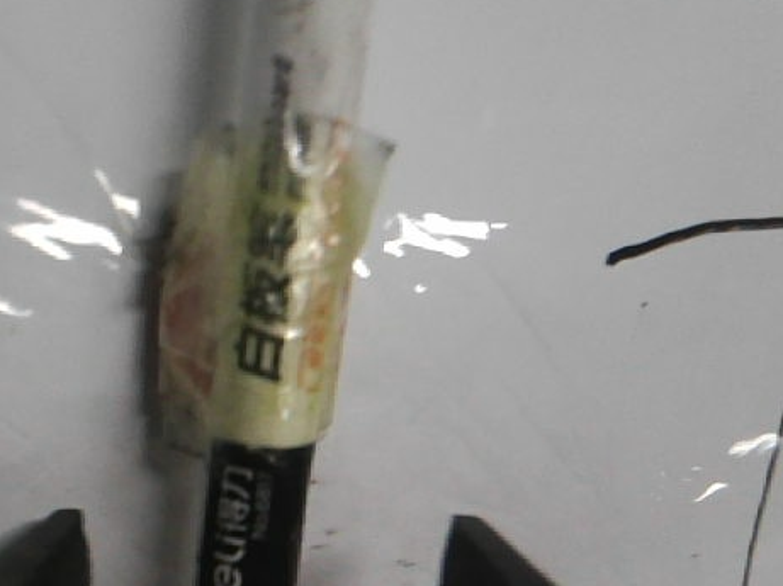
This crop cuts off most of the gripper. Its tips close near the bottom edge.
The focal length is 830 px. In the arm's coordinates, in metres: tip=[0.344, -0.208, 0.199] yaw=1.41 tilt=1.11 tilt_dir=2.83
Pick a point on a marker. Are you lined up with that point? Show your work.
Marker: pixel (267, 388)
Going straight down, the gripper lands at: (268, 572)
Error right in the image ≈ -0.010 m
Error up in the image ≈ 0.011 m
Image right, in the arm's axes = (cos(yaw), sin(yaw)) = (cos(1.41), sin(1.41)) = (0.160, 0.987)
Image up, in the arm's axes = (-sin(yaw), cos(yaw)) = (-0.987, 0.160)
Move = error right · image right + error up · image up = -0.010 · (0.160, 0.987) + 0.011 · (-0.987, 0.160) = (-0.012, -0.008) m
Goal = tip + move = (0.344, -0.208) + (-0.012, -0.008) = (0.332, -0.216) m
Distance to move = √((-0.012)² + (-0.008)²) = 0.014 m
Lined up (within 0.02 m)? 0.014 < 0.02, so yes
